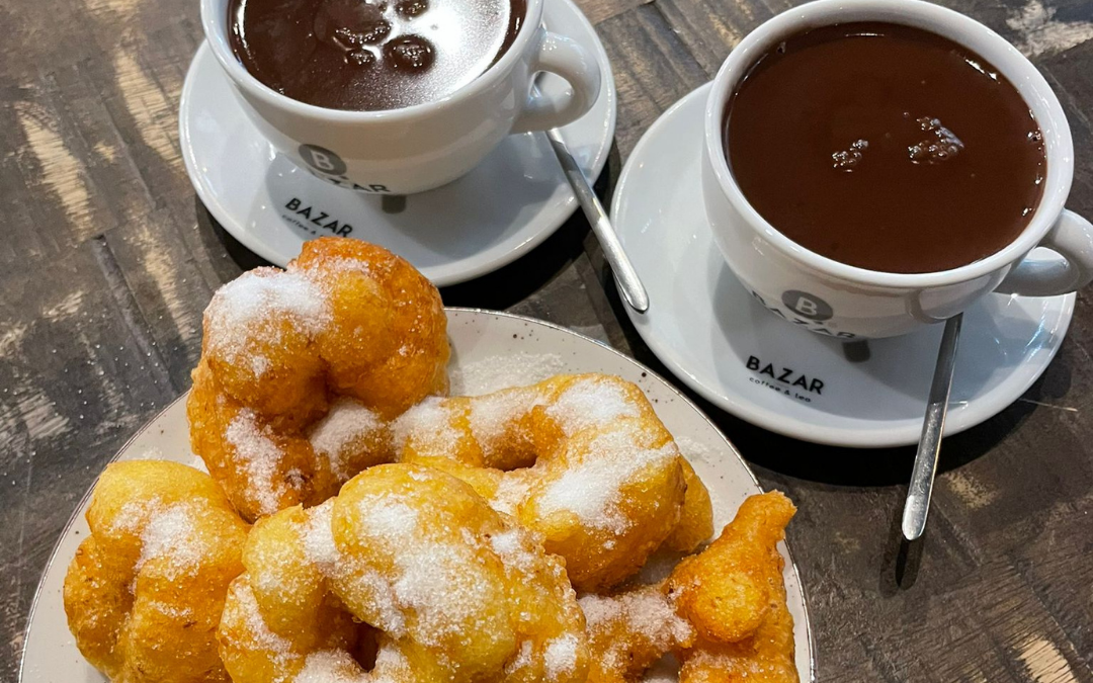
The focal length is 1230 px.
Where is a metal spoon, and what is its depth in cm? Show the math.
Position in the image: (599, 224)
Endpoints: (531, 86), (643, 312)
Apparent size = sqrt((643 - 531)^2 + (312 - 86)^2) = 252 px
Real size ≈ 8.7 cm
Distance from the camera = focal length * real size / apparent size = 1230 * 8.7 / 252 = 42.5 cm
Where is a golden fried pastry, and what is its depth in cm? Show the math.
Position in the image: (570, 468)
Endpoints: (412, 408), (709, 526)
Apparent size = sqrt((709 - 412)^2 + (526 - 408)^2) = 320 px
Real size ≈ 9.3 cm
Distance from the camera = focal length * real size / apparent size = 1230 * 9.3 / 320 = 35.7 cm
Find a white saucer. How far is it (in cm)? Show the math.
Position in the image: (746, 331)
Endpoints: (611, 217), (995, 413)
Apparent size = sqrt((995 - 611)^2 + (413 - 217)^2) = 431 px
Real size ≈ 14.4 cm
Distance from the camera = focal length * real size / apparent size = 1230 * 14.4 / 431 = 41.1 cm
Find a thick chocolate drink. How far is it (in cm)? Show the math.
Position in the image: (885, 148)
Endpoints: (729, 108), (1041, 187)
Apparent size = sqrt((1041 - 729)^2 + (187 - 108)^2) = 322 px
Real size ≈ 9.8 cm
Distance from the camera = focal length * real size / apparent size = 1230 * 9.8 / 322 = 37.4 cm
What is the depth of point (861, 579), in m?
0.401
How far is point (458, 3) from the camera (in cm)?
41.5
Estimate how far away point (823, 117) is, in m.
0.378
